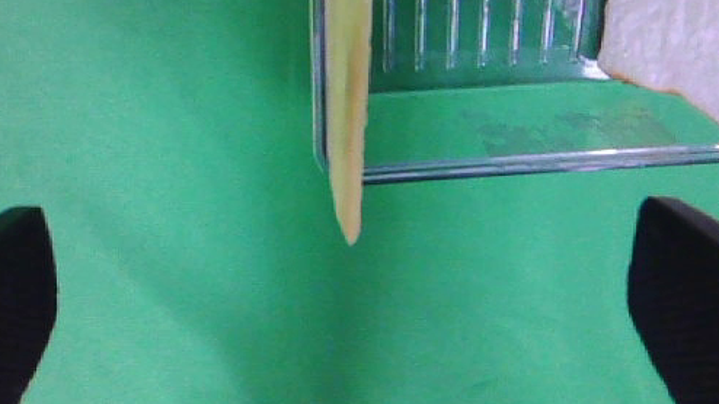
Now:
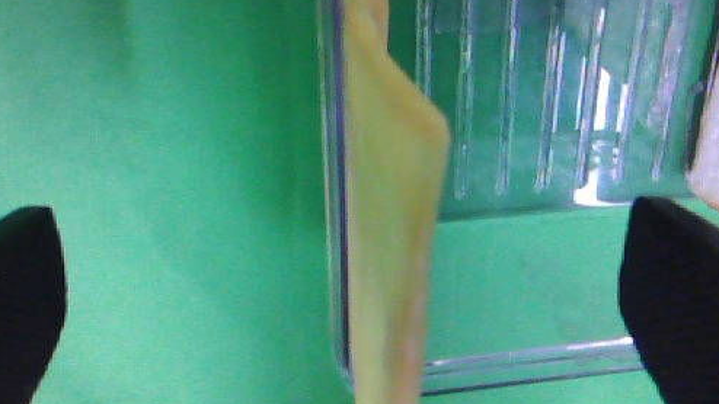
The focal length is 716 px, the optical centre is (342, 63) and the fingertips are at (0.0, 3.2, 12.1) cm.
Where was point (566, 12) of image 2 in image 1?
out of view
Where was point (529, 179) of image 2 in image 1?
[472, 57]
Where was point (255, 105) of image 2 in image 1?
out of view
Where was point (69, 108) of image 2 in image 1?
out of view
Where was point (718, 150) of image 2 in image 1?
[616, 30]
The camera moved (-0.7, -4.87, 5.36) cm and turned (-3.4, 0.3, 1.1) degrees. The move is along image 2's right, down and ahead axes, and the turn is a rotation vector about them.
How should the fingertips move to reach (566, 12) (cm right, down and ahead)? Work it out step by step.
Match in image 1: out of view, so can't triangulate
Depth ≈ 17.7 cm
Right of the camera = (x - centre x) * depth / focal length = (566 - 342) * 17.7 / 716 = 5.5 cm
Down from the camera = (y - centre y) * depth / focal length = (12 - 63) * 17.7 / 716 = -1.3 cm
From the fingertips = (right, down, depth) - fingertips = (5.5, -1.3, 17.7) - (0.0, 3.2, 12.1) = (5.5, -4.5, 5.6) cm
Between the fingers? no
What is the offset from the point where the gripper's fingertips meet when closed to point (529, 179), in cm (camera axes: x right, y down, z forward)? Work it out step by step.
Match in image 1: (472, 57)
Lens distortion: small
Without the rotation = (472, 57) rotated by (3.4, -0.3, -1.1) degrees = (468, 12)
Disparity in y = 12 - 179 = -167 px
Pixels from centre = 12 - 63 = -51 px
Depth = (focal length * move down - pixels from centre * move ahead) / disparity = (716 * (-4.87) - (-51) * 5.36) / (-167) = (-3486.92 - (-273.36)) / (-167) = -3213.56 / (-167) = 19.2 cm
Right of the camera = (x - centre x) * depth / focal length = (529 - 342) * 19.2 / 716 = 5.0 cm
Down from the camera = (y - centre y) * depth / focal length = (179 - 63) * 19.2 / 716 = 3.1 cm
From the fingertips = (right, down, depth) - fingertips = (5.0, 3.1, 19.2) - (0.0, 3.2, 12.1) = (5.0, -0.1, 7.1) cm
Between the fingers? no
